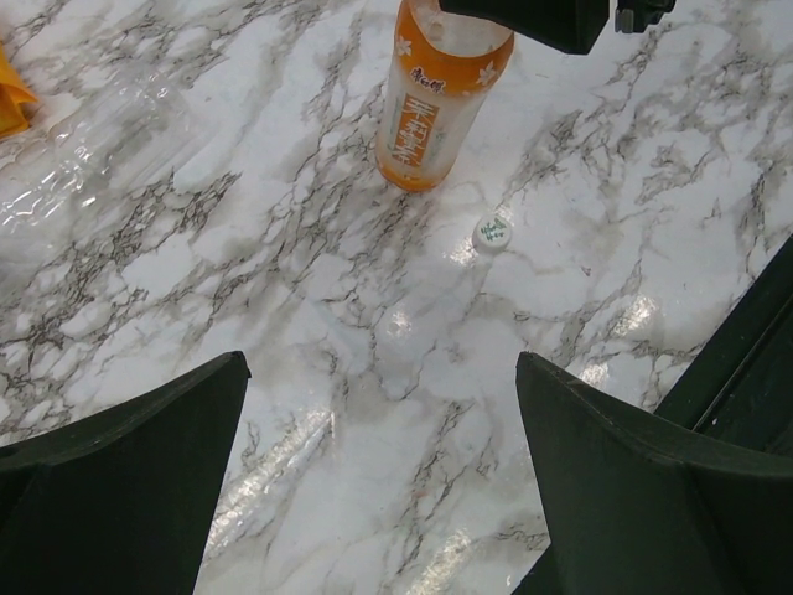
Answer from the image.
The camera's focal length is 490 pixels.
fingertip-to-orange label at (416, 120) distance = 20.8 cm.
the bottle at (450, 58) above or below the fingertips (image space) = Above.
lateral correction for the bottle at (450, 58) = 3.2 cm right.
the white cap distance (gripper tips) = 26.7 cm.
